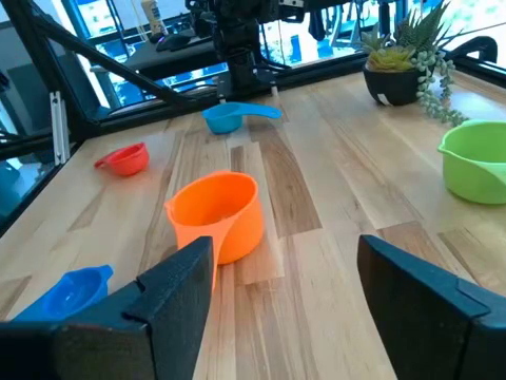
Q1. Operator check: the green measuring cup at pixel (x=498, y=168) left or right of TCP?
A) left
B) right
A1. B

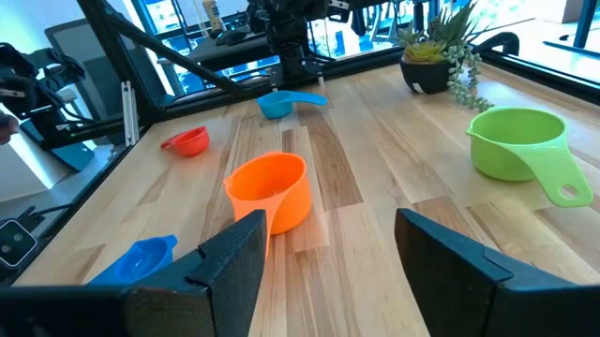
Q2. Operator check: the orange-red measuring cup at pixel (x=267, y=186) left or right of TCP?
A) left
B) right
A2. A

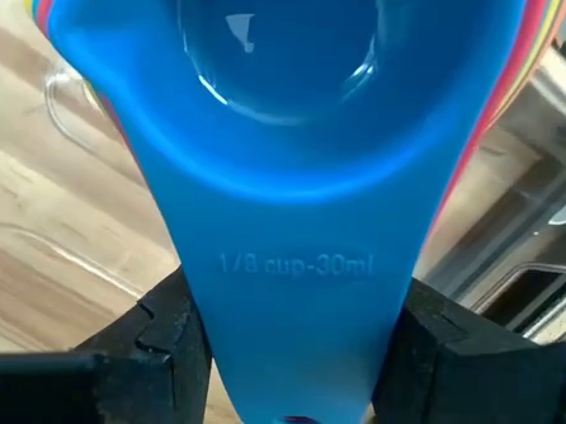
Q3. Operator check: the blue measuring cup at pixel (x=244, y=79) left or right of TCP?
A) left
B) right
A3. A

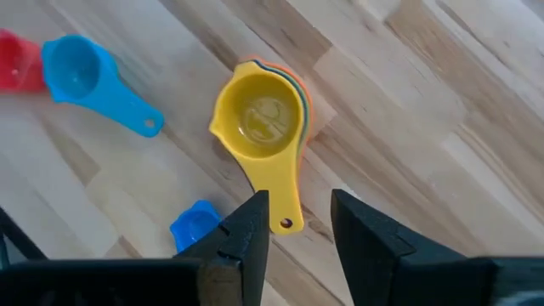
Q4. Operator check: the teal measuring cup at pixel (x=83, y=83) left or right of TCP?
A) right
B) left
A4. B

